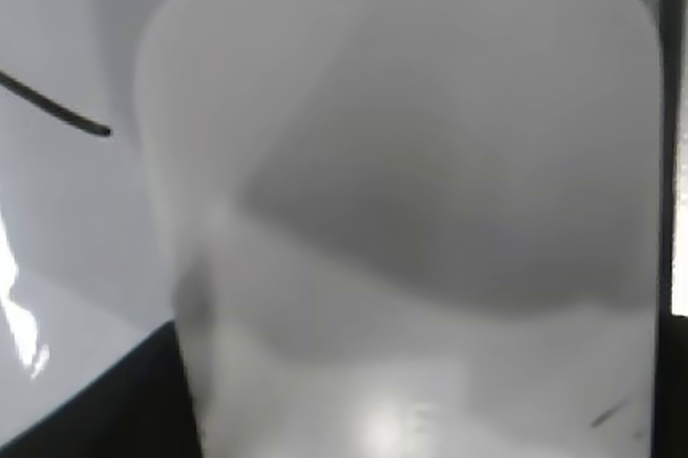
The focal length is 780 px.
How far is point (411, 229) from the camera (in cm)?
9.3
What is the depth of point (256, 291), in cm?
9.6
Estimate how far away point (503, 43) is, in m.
0.09
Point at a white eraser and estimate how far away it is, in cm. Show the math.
Location: (411, 168)
Edges: (174, 278), (655, 278)
Apparent size = 655 - 174 = 481 px
Real size ≈ 5.9 cm
Depth = focal length · real size / apparent size = 780 · 5.9 / 481 = 9.6 cm
